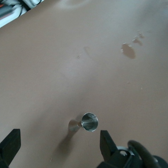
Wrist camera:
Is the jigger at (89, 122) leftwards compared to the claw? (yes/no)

No.

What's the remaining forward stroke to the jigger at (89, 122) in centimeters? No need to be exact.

20 cm.

